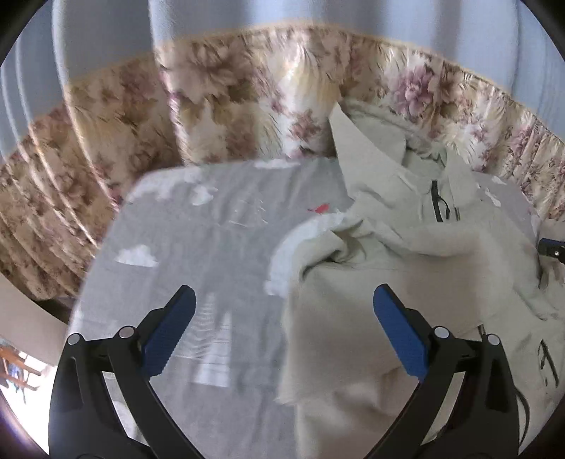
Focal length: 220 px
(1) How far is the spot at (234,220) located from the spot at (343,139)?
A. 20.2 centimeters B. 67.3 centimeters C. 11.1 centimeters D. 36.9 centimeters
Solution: A
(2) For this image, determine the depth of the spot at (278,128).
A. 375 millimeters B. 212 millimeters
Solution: A
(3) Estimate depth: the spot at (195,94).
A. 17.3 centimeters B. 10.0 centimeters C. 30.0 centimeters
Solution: C
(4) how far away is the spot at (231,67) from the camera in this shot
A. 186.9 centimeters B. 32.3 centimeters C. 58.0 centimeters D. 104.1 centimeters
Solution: B
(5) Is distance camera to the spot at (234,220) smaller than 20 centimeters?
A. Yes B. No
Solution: B
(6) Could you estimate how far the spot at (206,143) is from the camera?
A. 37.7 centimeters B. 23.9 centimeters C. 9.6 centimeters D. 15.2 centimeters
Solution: A
